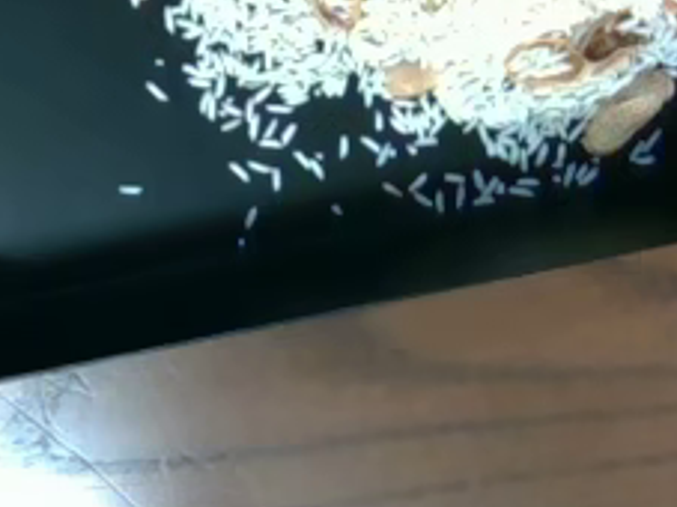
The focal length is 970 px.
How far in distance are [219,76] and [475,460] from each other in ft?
0.462

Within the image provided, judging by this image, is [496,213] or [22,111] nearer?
[22,111]

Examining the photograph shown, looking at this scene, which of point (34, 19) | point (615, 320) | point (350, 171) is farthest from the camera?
point (615, 320)

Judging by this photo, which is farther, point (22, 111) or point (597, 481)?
point (597, 481)

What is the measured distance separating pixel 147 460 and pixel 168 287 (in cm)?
5.5

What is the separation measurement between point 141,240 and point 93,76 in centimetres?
4.7

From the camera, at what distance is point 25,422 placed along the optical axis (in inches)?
10.66

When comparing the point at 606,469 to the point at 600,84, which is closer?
the point at 600,84

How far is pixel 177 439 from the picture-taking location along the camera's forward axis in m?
0.283

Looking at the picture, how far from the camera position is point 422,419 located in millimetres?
301

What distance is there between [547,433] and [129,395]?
12.8 centimetres

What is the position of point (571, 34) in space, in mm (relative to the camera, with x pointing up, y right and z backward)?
(58, 60, -281)

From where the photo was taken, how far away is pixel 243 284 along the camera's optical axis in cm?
27.0

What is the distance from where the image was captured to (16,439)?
0.889ft

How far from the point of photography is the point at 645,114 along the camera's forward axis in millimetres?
291

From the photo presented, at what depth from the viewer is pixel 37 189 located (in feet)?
0.841

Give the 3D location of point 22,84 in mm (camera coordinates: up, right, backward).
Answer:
(45, -84, -250)

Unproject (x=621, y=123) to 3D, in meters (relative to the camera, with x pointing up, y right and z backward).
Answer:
(0.035, 0.075, -0.290)

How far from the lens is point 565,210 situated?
29.1cm

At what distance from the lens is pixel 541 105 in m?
0.284

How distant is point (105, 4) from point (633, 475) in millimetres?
214

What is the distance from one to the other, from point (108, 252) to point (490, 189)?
0.108 m

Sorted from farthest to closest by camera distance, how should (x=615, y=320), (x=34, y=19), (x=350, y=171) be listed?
(x=615, y=320) > (x=350, y=171) > (x=34, y=19)
